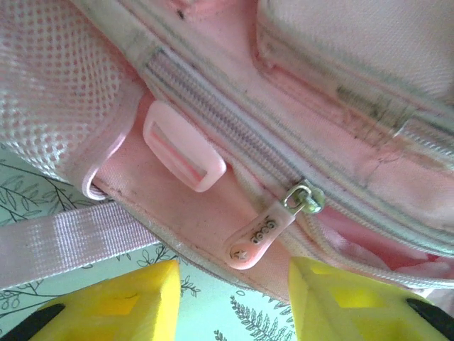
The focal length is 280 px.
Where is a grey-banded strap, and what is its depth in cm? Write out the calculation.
Position in the image: (45, 246)
Edges: (65, 212), (79, 266)
Size in pixels = √((79 − 65)² + (266 − 212)²) = 56 px
Actual size ≈ 2.5 cm
Distance = focal length × actual size ÷ size in pixels = 280 × 2.5 ÷ 56 = 12.5 cm
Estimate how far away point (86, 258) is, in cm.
12.5
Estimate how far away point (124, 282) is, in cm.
7.5
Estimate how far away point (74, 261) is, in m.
0.123
